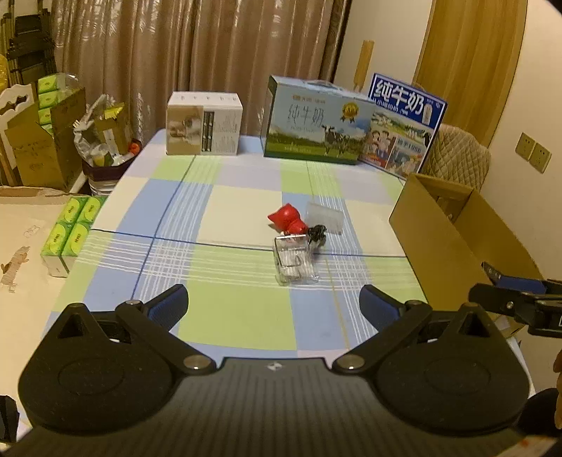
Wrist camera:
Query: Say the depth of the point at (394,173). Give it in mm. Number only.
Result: 734
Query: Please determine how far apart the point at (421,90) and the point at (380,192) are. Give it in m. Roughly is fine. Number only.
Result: 0.32
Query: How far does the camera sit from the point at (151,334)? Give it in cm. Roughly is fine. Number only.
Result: 7
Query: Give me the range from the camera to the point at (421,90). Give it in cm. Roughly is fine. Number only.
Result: 57
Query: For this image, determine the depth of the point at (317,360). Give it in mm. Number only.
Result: 61
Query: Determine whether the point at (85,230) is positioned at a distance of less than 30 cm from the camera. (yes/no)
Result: No
